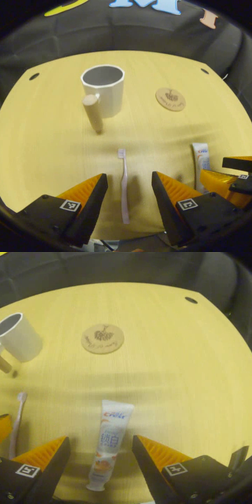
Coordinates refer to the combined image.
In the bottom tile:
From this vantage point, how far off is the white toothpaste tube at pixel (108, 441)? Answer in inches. 6.1 in
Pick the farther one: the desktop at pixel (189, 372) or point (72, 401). The desktop at pixel (189, 372)
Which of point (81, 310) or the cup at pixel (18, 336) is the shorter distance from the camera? The cup at pixel (18, 336)
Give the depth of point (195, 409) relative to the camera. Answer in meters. 0.194 m
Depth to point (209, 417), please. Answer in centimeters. 18.9 cm
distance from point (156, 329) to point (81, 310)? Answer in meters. 0.189 m
